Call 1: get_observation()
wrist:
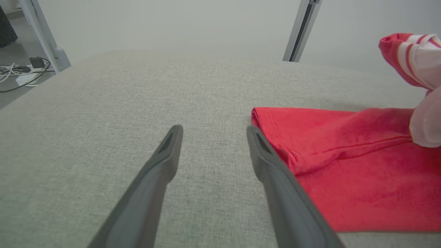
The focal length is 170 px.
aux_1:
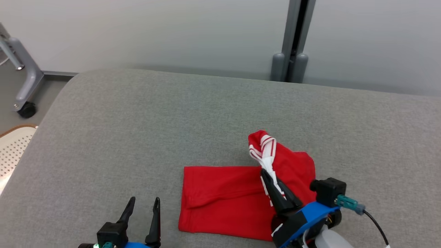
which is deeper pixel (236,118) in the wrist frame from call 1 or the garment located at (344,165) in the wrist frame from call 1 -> Pixel (236,118) in the wrist frame from call 1.
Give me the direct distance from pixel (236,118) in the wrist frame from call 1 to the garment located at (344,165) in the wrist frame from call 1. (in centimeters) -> 12.2 centimetres.
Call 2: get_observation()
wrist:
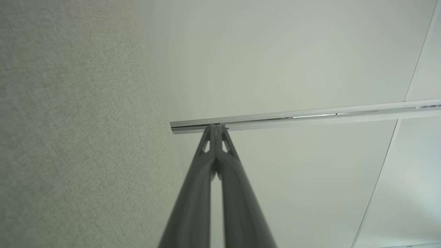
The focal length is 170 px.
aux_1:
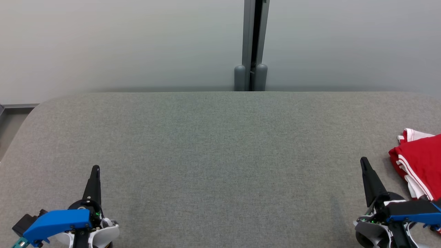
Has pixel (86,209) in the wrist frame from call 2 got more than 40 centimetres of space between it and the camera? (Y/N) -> N.
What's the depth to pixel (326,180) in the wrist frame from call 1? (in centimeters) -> 15.1 centimetres.
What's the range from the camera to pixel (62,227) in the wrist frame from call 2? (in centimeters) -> 13.9 centimetres.
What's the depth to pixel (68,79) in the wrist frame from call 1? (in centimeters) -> 28.8 centimetres.
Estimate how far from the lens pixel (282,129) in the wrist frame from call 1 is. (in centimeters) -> 18.5 centimetres.
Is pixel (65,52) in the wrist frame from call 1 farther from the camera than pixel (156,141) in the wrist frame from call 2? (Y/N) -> Y.
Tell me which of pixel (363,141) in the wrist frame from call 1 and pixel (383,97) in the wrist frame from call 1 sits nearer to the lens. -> Pixel (363,141) in the wrist frame from call 1.
